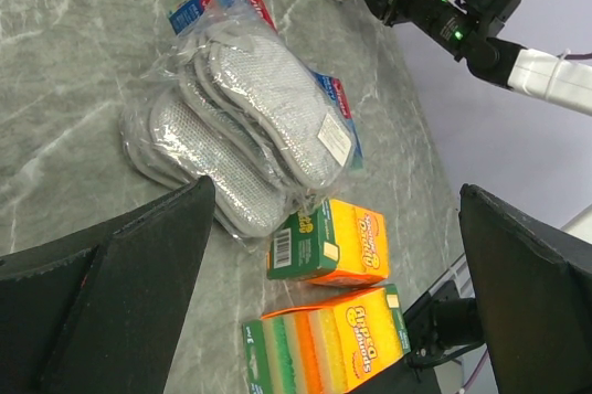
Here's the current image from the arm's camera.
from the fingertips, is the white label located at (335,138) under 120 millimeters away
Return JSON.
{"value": false}
